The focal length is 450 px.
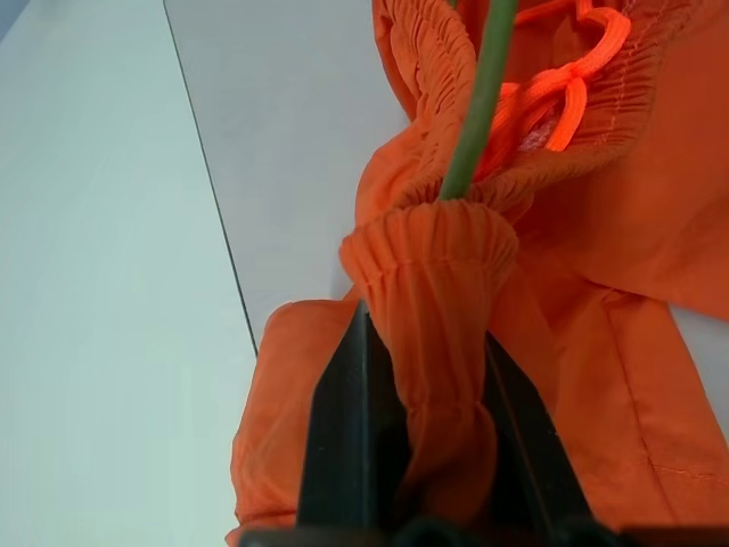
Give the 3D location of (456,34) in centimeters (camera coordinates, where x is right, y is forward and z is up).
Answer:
(2.0, 10.0, 5.3)

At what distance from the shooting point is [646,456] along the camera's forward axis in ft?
0.55

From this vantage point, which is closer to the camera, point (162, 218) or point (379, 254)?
point (379, 254)

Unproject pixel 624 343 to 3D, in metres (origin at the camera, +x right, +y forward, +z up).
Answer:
(0.105, 0.182, -0.028)

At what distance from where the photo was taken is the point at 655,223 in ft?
0.59

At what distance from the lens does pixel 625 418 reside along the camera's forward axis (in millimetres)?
173

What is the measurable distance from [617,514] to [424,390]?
15.1 cm

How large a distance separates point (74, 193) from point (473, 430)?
1.762ft

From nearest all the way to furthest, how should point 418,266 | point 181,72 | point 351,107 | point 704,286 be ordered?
point 418,266 < point 704,286 < point 351,107 < point 181,72

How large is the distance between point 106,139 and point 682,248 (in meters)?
0.50

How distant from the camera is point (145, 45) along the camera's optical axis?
45.4 centimetres

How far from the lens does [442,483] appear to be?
60 millimetres

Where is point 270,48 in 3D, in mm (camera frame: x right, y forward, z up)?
(-74, 353, 177)

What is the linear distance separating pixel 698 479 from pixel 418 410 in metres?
0.16

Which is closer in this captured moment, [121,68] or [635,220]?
[635,220]

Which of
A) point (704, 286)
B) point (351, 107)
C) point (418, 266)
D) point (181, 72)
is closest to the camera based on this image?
point (418, 266)

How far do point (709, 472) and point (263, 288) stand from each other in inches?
10.02

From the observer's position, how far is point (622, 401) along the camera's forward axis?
175mm

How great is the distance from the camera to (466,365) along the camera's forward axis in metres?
0.06

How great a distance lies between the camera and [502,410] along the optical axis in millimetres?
63

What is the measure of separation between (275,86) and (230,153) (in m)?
0.06

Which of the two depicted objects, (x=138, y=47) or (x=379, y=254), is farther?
(x=138, y=47)

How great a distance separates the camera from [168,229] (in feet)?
1.26
